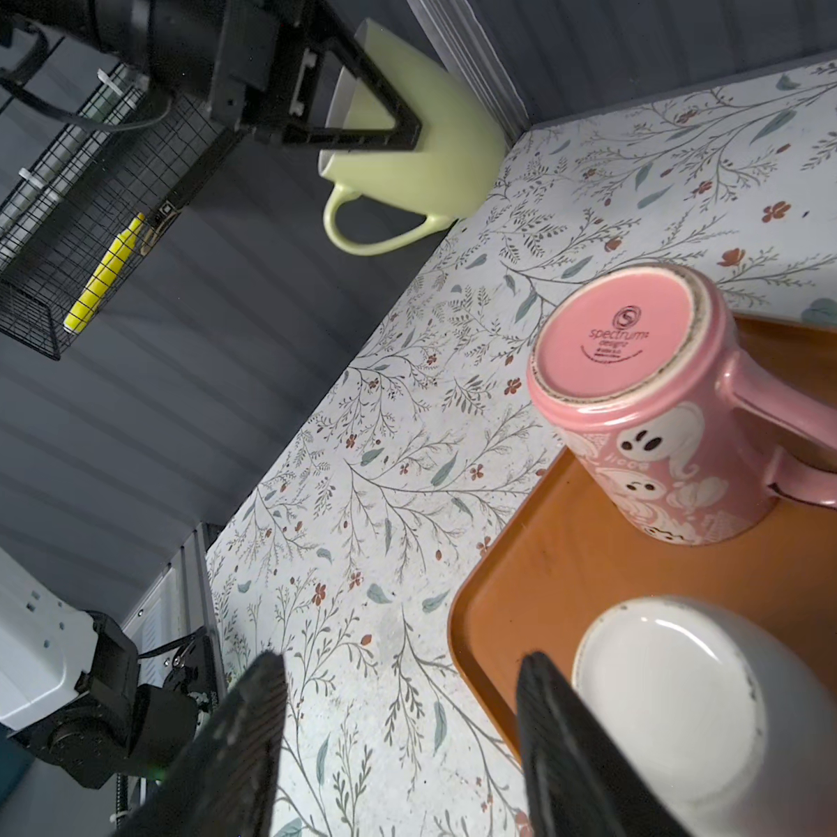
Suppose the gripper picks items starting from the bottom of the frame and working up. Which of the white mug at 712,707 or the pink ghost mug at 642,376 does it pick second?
The pink ghost mug.
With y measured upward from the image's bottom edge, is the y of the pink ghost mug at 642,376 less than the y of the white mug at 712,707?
No.
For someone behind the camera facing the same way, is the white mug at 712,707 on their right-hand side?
Yes.
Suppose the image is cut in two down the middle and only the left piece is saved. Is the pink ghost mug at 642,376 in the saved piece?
No.
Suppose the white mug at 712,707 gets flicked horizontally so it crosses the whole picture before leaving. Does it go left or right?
Left.
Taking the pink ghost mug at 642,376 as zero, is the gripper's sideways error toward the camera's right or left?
Left.
